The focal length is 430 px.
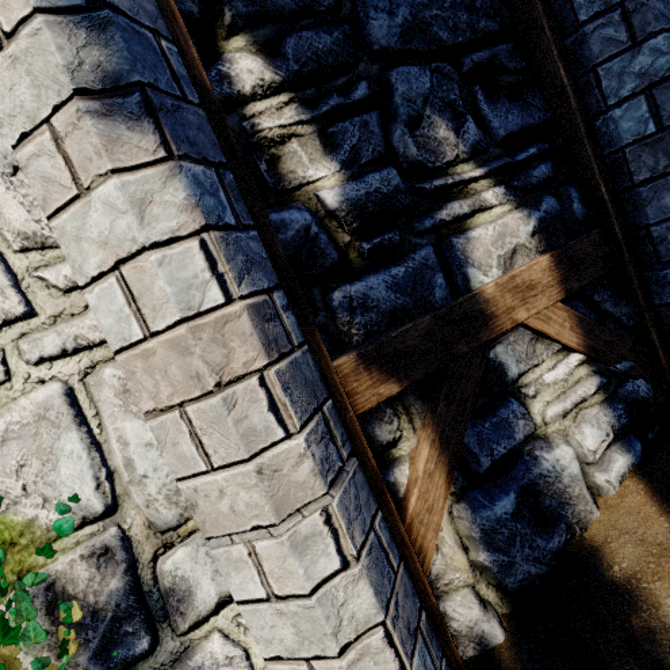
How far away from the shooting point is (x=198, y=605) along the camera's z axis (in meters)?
1.86

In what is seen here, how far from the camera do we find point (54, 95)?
131 cm

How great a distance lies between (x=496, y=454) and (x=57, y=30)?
8.18 ft

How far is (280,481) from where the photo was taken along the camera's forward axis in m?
1.45

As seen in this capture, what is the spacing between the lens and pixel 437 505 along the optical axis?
2.14 meters

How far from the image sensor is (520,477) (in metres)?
2.32

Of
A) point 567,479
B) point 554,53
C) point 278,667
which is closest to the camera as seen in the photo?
point 278,667

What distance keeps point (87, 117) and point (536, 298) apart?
89.2 inches

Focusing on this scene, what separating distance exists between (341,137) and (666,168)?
1901 millimetres

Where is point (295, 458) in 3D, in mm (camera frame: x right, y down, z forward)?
(-134, 422, 1467)

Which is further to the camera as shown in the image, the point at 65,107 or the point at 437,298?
the point at 437,298

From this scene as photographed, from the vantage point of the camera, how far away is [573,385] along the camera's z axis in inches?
103

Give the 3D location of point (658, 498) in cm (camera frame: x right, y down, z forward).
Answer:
(177, 90, 237)

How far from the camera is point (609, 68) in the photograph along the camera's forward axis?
8.30 feet

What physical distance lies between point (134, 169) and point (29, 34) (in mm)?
472

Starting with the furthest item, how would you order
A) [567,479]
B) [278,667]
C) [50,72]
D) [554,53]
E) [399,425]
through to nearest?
[554,53]
[567,479]
[399,425]
[278,667]
[50,72]

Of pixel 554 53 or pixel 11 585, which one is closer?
pixel 11 585

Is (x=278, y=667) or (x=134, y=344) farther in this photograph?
(x=278, y=667)

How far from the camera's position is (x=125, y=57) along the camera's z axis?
135 cm

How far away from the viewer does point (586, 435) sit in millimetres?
2510

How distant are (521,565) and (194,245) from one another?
220 centimetres

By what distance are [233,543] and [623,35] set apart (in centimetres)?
326

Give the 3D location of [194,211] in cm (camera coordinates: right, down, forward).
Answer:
(-45, -39, 139)
